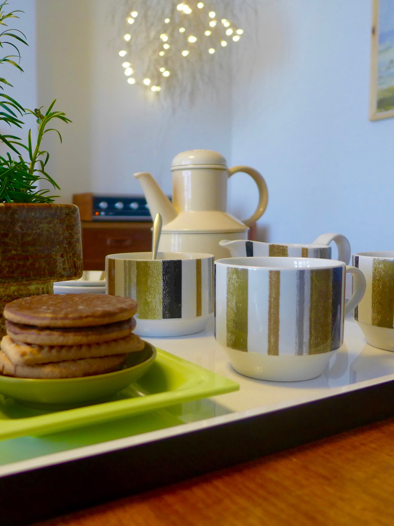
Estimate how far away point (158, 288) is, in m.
0.414
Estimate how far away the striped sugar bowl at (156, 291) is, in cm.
44.7
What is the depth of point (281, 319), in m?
0.291
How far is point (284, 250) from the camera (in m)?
0.435
